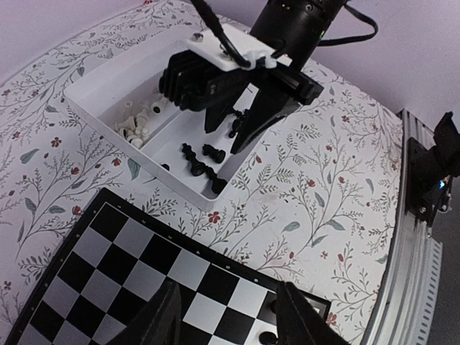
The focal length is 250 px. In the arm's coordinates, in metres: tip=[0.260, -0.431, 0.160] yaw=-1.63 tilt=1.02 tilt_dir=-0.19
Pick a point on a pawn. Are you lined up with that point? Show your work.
Pawn: pixel (216, 154)
Spot straight below the gripper: (198, 300)
Gap right in the image ≈ 0.015 m
Gap up in the image ≈ 0.170 m
Image right, in the arm's axes = (cos(yaw), sin(yaw)) = (cos(-1.63), sin(-1.63)) = (-0.059, -0.998)
Image up, in the arm's axes = (-sin(yaw), cos(yaw)) = (0.998, -0.059)
Move = gap right * image right + gap up * image up = 0.015 * (-0.059, -0.998) + 0.170 * (0.998, -0.059) = (0.169, -0.025) m
Goal = tip + move = (0.260, -0.431) + (0.169, -0.025) = (0.429, -0.456) m
Length of the move = sqrt(0.169^2 + (-0.025)^2) = 0.171 m
Lined up (within 0.02 m)? 0.171 >= 0.02, so no
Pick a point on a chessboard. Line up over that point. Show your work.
Chessboard: pixel (118, 254)
Spot straight below the gripper: (198, 300)
Gap right in the image ≈ -0.080 m
Gap up in the image ≈ 0.037 m
Image right, in the arm's axes = (cos(yaw), sin(yaw)) = (cos(-1.63), sin(-1.63)) = (-0.059, -0.998)
Image up, in the arm's axes = (-sin(yaw), cos(yaw)) = (0.998, -0.059)
Move = gap right * image right + gap up * image up = -0.080 * (-0.059, -0.998) + 0.037 * (0.998, -0.059) = (0.042, 0.078) m
Goal = tip + move = (0.260, -0.431) + (0.042, 0.078) = (0.302, -0.353) m
Length of the move = sqrt(0.042^2 + 0.078^2) = 0.089 m
Lined up before the move (within 0.02 m)? 0.089 >= 0.02, so no
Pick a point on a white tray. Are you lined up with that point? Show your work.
White tray: pixel (128, 77)
Spot straight below the gripper: (198, 300)
Gap right in the image ≈ -0.135 m
Gap up in the image ≈ 0.311 m
Image right, in the arm's axes = (cos(yaw), sin(yaw)) = (cos(-1.63), sin(-1.63)) = (-0.059, -0.998)
Image up, in the arm's axes = (-sin(yaw), cos(yaw)) = (0.998, -0.059)
Move = gap right * image right + gap up * image up = -0.135 * (-0.059, -0.998) + 0.311 * (0.998, -0.059) = (0.318, 0.116) m
Goal = tip + move = (0.260, -0.431) + (0.318, 0.116) = (0.578, -0.315) m
Length of the move = sqrt(0.318^2 + 0.116^2) = 0.338 m
Lined up (within 0.02 m)? 0.338 >= 0.02, so no
